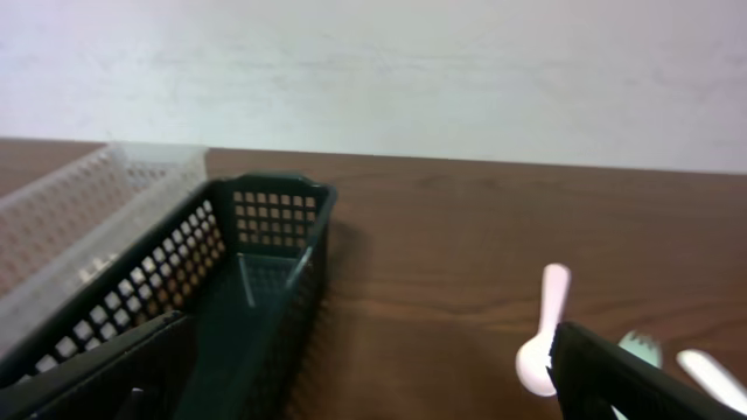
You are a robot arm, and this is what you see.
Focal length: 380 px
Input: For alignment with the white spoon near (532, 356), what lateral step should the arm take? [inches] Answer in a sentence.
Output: The left/right displacement of the white spoon near (532, 356) relative to the tool tip is 4.8 in right.
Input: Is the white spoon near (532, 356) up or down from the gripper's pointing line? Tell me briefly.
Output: It's down.
